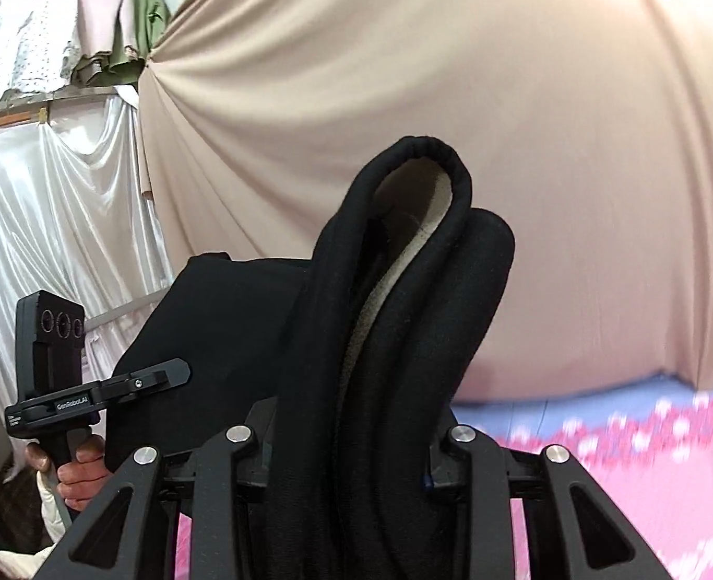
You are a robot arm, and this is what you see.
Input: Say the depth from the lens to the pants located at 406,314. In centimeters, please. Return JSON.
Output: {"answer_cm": 8.6}
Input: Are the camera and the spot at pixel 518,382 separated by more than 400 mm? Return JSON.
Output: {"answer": true}
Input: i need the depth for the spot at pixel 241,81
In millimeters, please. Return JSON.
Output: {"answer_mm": 507}
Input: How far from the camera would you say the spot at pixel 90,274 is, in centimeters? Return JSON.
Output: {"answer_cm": 69.3}
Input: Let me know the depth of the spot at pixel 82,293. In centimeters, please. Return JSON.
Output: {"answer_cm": 66.7}
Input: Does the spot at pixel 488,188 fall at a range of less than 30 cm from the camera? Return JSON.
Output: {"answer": false}
